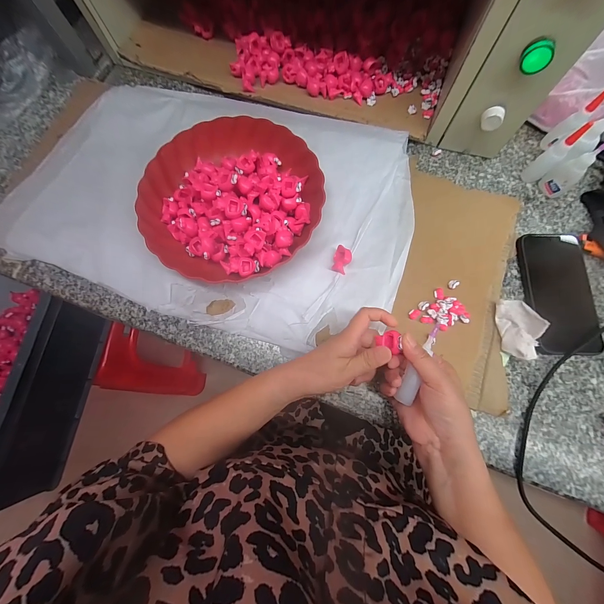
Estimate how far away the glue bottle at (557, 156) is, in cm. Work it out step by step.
Edges: (523, 181), (591, 122)
Real span ≈ 12.4 cm
Span in the image = √((591 - 523)² + (181 - 122)²) = 90 px
Focal length ≈ 270 px
Depth = focal length × real span / span in the image = 270 × 12.4 / 90 = 37.2 cm
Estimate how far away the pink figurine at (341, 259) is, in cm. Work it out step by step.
Edges: (347, 248), (335, 272)
Real span ≈ 3.5 cm
Span in the image = √((347 - 335)² + (272 - 248)²) = 27 px
Depth = focal length × real span / span in the image = 270 × 3.5 / 27 = 35.0 cm
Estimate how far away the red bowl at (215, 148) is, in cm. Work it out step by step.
Edges: (135, 199), (325, 199)
Real span ≈ 26.0 cm
Span in the image = 325 - 135 = 190 px
Depth = focal length × real span / span in the image = 270 × 26.0 / 190 = 36.9 cm
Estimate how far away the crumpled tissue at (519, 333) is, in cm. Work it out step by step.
Edges: (522, 300), (522, 359)
Real span ≈ 7.3 cm
Span in the image = 359 - 300 = 59 px
Depth = focal length × real span / span in the image = 270 × 7.3 / 59 = 33.4 cm
